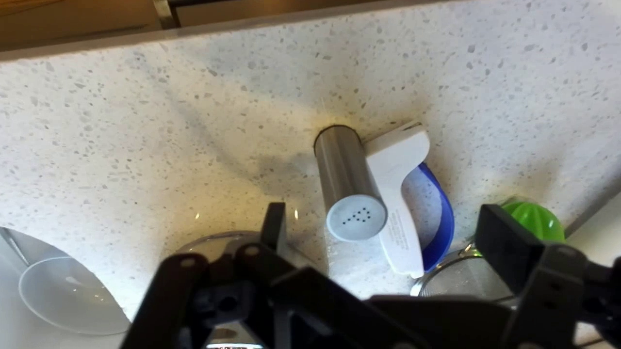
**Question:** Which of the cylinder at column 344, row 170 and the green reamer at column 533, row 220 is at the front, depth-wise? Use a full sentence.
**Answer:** In the comparison between the cylinder at column 344, row 170 and the green reamer at column 533, row 220, the closer to the camera is the cylinder.

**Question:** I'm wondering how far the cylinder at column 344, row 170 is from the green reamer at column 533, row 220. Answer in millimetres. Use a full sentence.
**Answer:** Between the green reamer at column 533, row 220 and the cylinder at column 344, row 170, the distance is 163 mm.

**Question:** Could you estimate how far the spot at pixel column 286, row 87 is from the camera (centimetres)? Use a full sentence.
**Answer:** Seen from the camera, the spot at pixel column 286, row 87 lies at a depth of 22.8 cm.

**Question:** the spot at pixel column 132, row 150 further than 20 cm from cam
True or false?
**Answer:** True.

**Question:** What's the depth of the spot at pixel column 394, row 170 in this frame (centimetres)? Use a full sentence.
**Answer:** The estimated depth of the spot at pixel column 394, row 170 from the camera is 24.8 cm.

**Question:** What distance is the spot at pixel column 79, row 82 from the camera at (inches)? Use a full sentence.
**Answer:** The camera is separated from the spot at pixel column 79, row 82 by 8.5 in.

